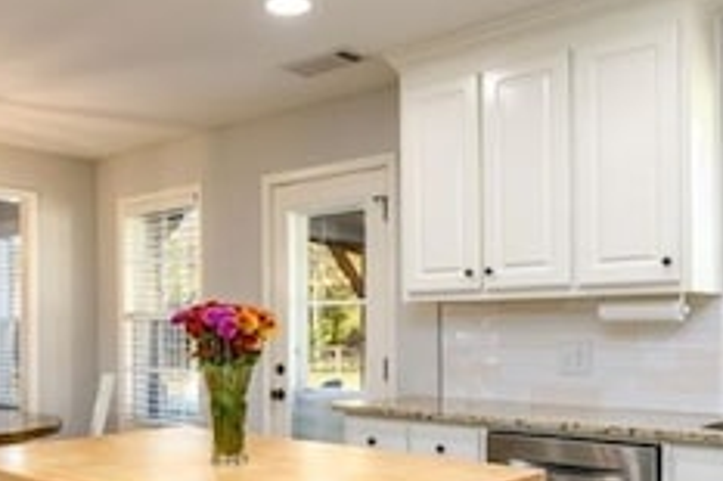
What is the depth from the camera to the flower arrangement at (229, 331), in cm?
205.7
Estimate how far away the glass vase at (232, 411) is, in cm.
209.4
